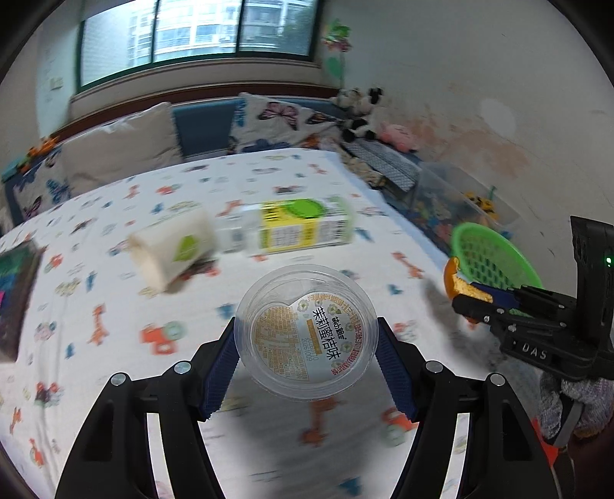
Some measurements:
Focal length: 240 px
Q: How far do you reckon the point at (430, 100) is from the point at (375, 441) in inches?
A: 52.7 inches
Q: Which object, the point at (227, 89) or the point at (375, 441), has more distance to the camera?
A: the point at (227, 89)
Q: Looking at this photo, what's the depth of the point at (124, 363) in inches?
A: 5.9 inches
